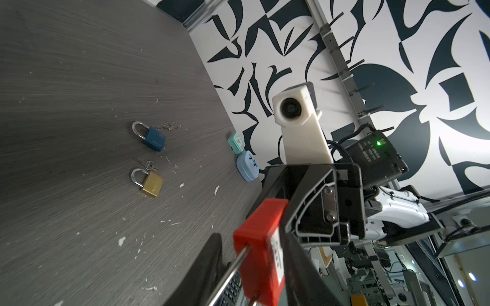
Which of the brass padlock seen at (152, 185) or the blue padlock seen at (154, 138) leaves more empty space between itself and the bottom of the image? the blue padlock
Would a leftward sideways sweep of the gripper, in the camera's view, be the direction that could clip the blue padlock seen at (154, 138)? yes
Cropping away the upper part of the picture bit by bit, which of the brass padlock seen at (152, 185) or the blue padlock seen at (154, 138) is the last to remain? the brass padlock
